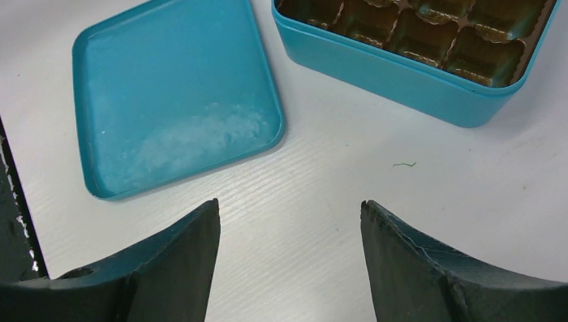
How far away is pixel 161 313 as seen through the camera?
8.4 centimetres

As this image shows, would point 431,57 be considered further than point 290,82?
No

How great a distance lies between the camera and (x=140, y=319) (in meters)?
0.07

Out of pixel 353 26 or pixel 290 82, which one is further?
pixel 290 82

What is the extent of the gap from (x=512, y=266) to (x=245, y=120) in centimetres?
22.9

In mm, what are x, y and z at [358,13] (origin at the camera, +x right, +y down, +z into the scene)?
(57, -113, 269)

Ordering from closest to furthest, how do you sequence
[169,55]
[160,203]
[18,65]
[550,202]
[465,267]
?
[465,267] → [550,202] → [160,203] → [169,55] → [18,65]

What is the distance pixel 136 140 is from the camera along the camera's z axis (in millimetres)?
321

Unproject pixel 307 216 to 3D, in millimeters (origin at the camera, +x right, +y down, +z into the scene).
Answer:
(19, 43, 273)

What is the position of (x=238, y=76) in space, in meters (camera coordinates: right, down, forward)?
(-0.040, -0.075, 0.317)

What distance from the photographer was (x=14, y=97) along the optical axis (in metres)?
0.37

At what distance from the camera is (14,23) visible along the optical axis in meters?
0.40

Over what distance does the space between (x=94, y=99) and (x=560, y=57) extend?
0.41 metres

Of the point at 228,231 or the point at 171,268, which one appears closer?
the point at 171,268

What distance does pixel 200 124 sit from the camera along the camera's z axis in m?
0.31

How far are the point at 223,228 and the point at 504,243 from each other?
20.8cm

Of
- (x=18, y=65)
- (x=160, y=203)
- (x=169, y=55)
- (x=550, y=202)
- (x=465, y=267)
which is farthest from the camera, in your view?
(x=18, y=65)

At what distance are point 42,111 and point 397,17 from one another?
0.34 m

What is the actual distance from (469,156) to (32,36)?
1.484 feet

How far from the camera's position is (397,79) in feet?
0.81

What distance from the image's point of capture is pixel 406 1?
0.823 feet

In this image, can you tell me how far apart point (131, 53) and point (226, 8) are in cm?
10.4

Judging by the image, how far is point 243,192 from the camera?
11.37 inches
